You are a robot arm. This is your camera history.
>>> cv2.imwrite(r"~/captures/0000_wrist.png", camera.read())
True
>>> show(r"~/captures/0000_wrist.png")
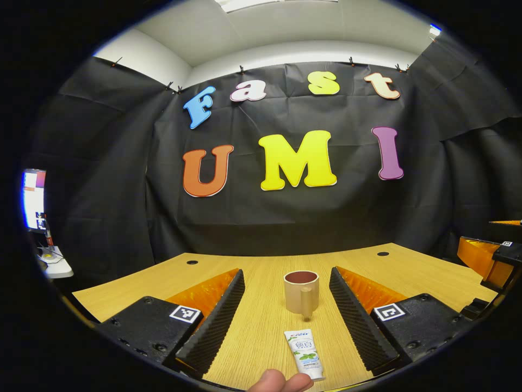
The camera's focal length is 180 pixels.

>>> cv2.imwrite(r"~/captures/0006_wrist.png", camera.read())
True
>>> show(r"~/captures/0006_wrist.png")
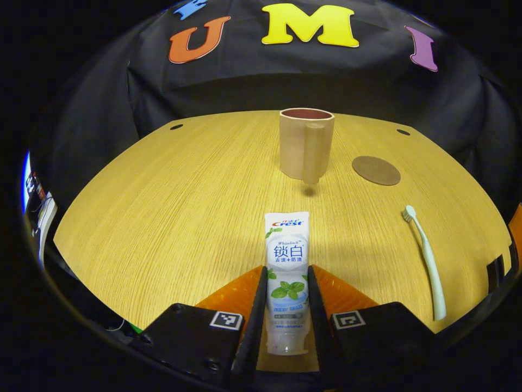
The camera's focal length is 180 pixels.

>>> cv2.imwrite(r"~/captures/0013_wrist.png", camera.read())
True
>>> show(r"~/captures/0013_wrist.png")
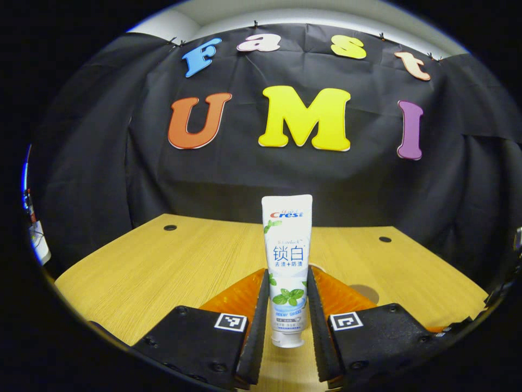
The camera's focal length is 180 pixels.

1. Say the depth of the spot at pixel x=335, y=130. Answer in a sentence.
It's roughly 56.4 cm from the lens.
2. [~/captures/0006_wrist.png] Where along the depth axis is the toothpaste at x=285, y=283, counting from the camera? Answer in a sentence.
The toothpaste at x=285, y=283 sits about 11.4 cm away.
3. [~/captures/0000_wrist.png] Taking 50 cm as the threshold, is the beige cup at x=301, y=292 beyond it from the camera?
Nope.
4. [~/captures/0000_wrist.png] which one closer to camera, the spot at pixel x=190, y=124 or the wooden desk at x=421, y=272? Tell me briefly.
Closer: the wooden desk at x=421, y=272
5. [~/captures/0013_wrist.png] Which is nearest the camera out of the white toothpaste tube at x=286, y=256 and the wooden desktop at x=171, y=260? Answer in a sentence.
The white toothpaste tube is the nearer one.
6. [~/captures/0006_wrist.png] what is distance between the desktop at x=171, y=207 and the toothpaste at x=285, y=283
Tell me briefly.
Looks like 18.9 cm.
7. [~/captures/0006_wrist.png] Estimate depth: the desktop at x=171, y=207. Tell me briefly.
Close to 22.2 cm.
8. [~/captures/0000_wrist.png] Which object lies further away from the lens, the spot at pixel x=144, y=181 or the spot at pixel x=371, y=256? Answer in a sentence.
That would be the spot at pixel x=144, y=181.
